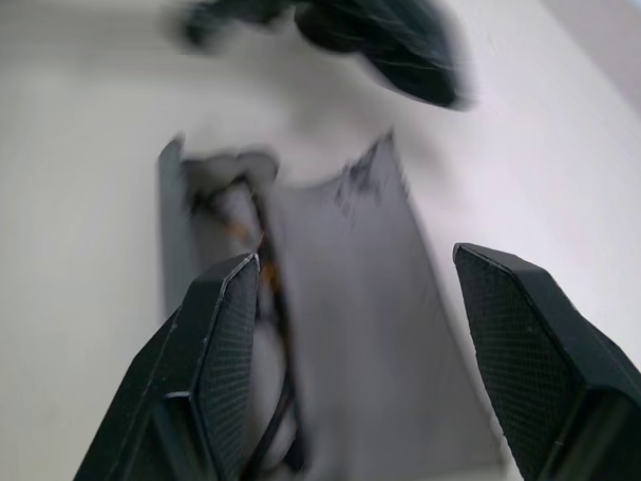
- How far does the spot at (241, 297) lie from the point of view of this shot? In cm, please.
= 8.6
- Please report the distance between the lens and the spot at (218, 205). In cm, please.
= 19.5
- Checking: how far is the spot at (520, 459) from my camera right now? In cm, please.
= 7.2
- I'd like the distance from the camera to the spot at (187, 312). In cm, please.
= 7.0
